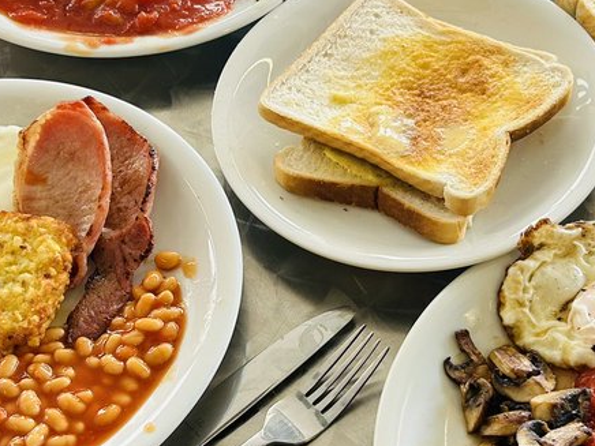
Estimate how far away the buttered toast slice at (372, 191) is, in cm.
60.9
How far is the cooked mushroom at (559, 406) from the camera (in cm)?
52.2
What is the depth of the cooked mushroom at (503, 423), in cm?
52.5
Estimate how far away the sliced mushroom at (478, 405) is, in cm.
53.3
